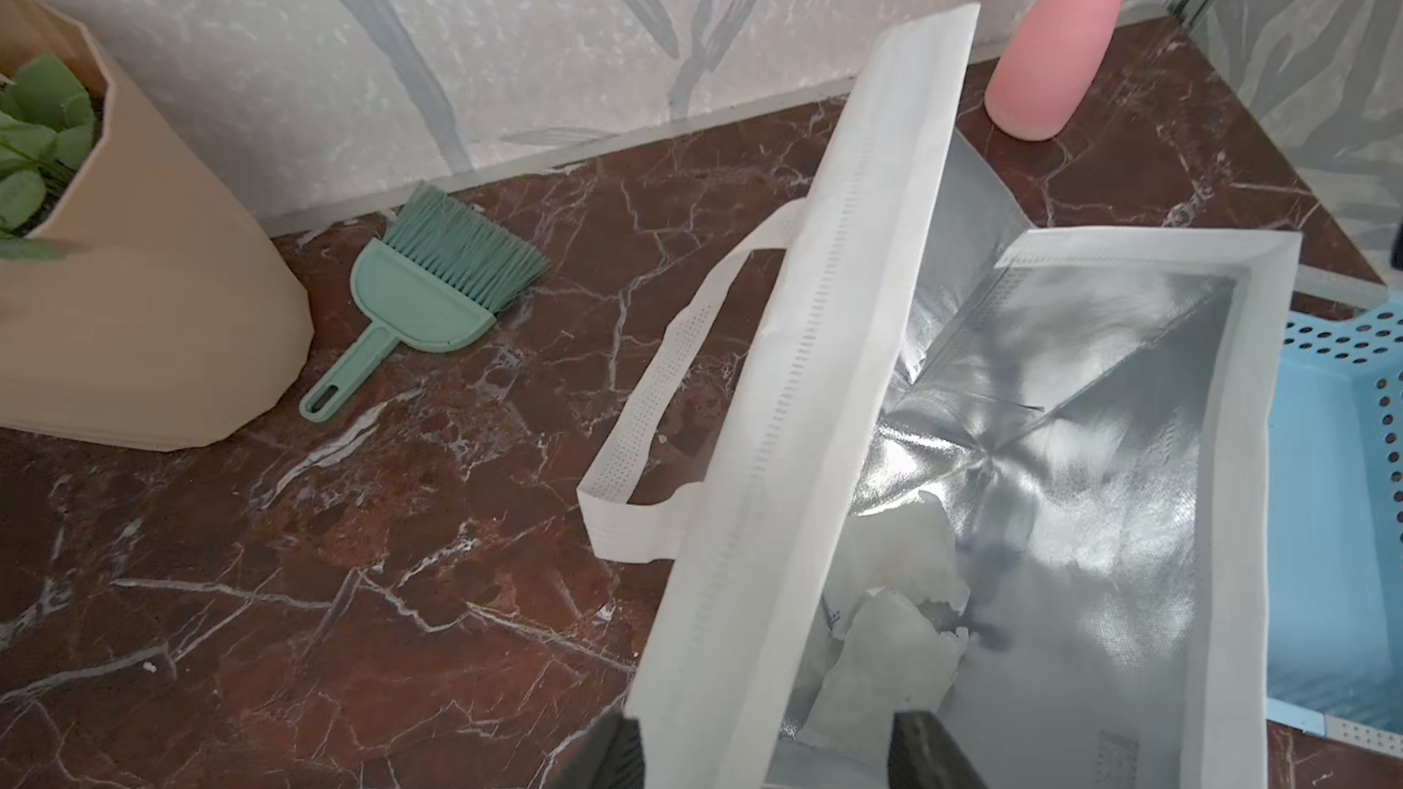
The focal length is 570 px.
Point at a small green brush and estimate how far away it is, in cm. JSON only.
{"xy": [424, 295], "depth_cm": 44.1}
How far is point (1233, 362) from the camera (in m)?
0.187
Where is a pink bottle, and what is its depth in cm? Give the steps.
Location: (1052, 51)
Opposite edges: (1034, 5), (1109, 45)
Size in the image = sqrt((1109 - 1034)**2 + (45 - 5)**2) = 85 px
True size ~ 7.0 cm
Distance = focal length * true size / size in the image = 570 * 7.0 / 85 = 46.9 cm
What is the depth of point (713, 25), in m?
0.491
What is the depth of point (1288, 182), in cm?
55.6
